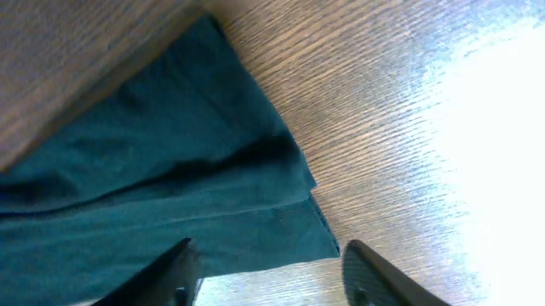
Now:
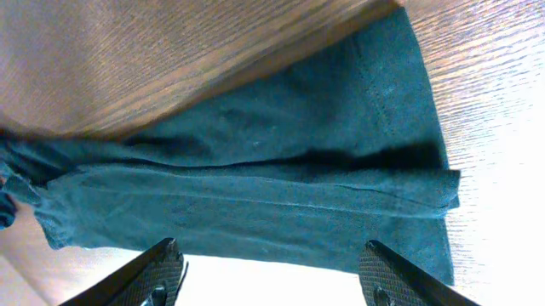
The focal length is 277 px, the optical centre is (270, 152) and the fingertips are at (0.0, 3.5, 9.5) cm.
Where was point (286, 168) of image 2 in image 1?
[155, 186]
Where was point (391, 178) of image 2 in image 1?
[248, 173]
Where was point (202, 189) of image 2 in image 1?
[84, 228]
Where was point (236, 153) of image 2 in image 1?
[101, 183]
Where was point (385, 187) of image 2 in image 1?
[247, 183]
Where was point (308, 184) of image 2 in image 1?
[181, 196]
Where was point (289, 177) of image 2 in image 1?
[160, 194]
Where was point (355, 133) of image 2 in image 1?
[206, 139]
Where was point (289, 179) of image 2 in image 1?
[161, 197]
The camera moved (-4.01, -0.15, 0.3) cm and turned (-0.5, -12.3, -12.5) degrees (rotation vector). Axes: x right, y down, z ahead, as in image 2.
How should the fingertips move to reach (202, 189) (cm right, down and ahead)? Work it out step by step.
Match in image 1: (84, 228)
Lens distortion: small
Without the rotation = (84, 228) rotated by (0.5, 12.3, 12.5) degrees = (150, 186)
Parallax in x = 150 - 202 = -52 px
Pixels from centre = 150 - 270 = -120 px
Depth = (focal length * move right - pixels from centre * move ahead) / parallax = (277 * (-4.01) - (-120) * 0.3) / (-52) = (-1110.77 - (-36)) / (-52) = -1074.77 / (-52) = 20.7 cm
Right of the camera = (x - centre x) * depth / focal length = (202 - 270) * 20.7 / 277 = -5.1 cm
Down from the camera = (y - centre y) * depth / focal length = (189 - 152) * 20.7 / 277 = 2.8 cm
Offset = (right, down, depth) - fingertips = (-5.1, 2.8, 20.7) - (0.0, 3.5, 9.5) = (-5.1, -0.7, 11.2) cm
Would closing now pinch that exact spot? no
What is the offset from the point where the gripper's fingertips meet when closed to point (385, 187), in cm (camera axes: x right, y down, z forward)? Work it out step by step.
Match in image 1: (247, 183)
Lens distortion: small
Without the rotation = (247, 183) rotated by (0.5, 12.3, 12.5) degrees = (300, 181)
Parallax in x = 300 - 385 = -85 px
Pixels from centre = 300 - 270 = 30 px
Depth = (focal length * move right - pixels from centre * move ahead) / parallax = (277 * (-4.01) - 30 * 0.3) / (-85) = (-1110.77 - 9) / (-85) = -1119.77 / (-85) = 13.2 cm
Right of the camera = (x - centre x) * depth / focal length = (385 - 270) * 13.2 / 277 = 5.5 cm
Down from the camera = (y - centre y) * depth / focal length = (187 - 152) * 13.2 / 277 = 1.7 cm
Offset = (right, down, depth) - fingertips = (5.5, 1.7, 13.2) - (0.0, 3.5, 9.5) = (5.5, -1.8, 3.7) cm
Would closing now pinch that exact spot? no
